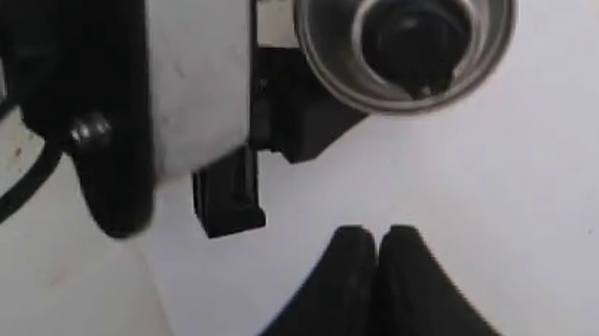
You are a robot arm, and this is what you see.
Euclidean distance to the paper seen at (564, 202) from fingertips:
7.6 inches
